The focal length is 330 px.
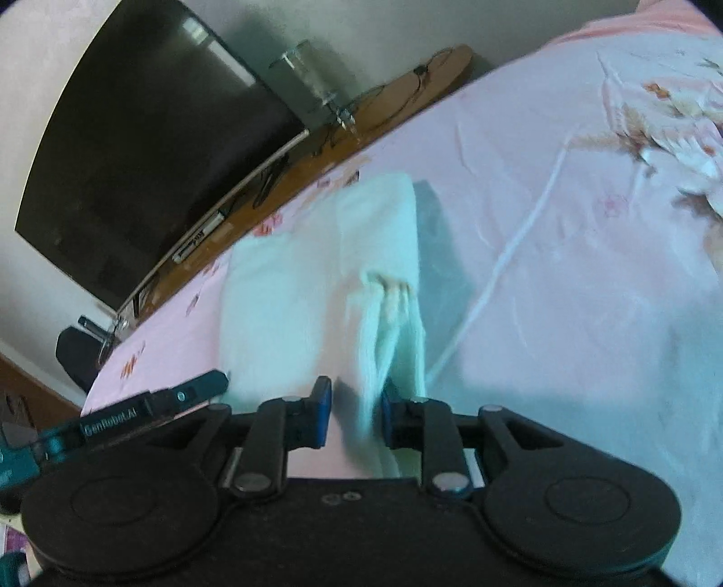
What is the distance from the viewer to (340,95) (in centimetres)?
90.5

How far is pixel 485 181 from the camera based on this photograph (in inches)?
9.61

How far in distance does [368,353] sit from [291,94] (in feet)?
3.20

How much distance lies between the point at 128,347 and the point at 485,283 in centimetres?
75.5

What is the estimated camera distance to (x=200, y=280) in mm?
548

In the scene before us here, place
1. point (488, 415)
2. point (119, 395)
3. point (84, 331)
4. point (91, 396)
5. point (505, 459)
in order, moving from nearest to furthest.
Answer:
point (505, 459)
point (488, 415)
point (119, 395)
point (91, 396)
point (84, 331)

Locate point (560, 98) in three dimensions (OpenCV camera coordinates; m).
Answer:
(0.206, -0.207, 0.238)

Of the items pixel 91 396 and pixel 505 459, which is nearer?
pixel 505 459

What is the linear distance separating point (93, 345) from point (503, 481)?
2626 millimetres

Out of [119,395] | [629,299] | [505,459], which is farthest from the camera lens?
[119,395]

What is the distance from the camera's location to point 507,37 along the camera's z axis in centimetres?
75.1

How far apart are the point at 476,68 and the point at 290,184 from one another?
2.397 feet

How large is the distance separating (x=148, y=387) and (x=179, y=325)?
0.11 m

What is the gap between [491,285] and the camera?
0.621ft

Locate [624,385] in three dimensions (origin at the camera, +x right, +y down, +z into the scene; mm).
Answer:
(121, 35, 110)

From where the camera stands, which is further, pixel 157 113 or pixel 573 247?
pixel 157 113

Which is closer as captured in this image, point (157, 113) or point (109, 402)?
point (109, 402)

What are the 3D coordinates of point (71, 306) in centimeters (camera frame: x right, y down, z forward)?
(-187.9, -0.5, 167.7)

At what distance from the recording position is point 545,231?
7.24 inches

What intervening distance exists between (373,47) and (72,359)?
8.674 ft

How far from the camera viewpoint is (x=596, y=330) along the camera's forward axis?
132 millimetres

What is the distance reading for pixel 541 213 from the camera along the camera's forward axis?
0.19 m

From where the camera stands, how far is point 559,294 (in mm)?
157
